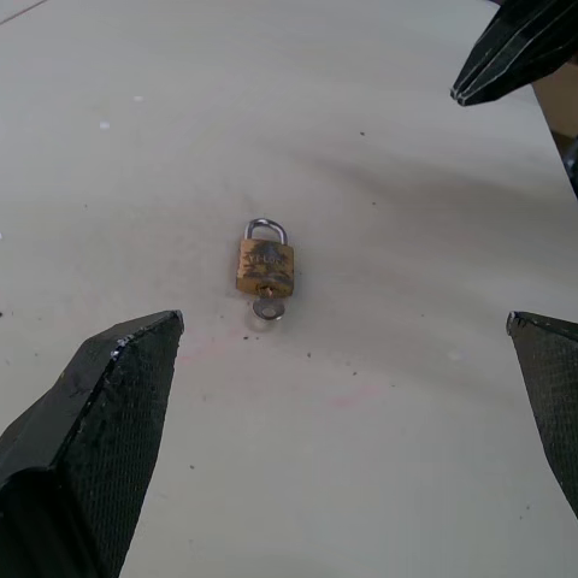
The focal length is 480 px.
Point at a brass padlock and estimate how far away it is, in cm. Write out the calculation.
Pixel: (266, 261)
Edge pixels: (237, 269), (293, 269)
Span in the image = 293 - 237 = 56 px
Real span ~ 2.3 cm
Depth = focal length * real span / span in the image = 480 * 2.3 / 56 = 19.7 cm
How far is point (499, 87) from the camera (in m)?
0.17
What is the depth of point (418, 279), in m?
0.22
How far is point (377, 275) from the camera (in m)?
0.21
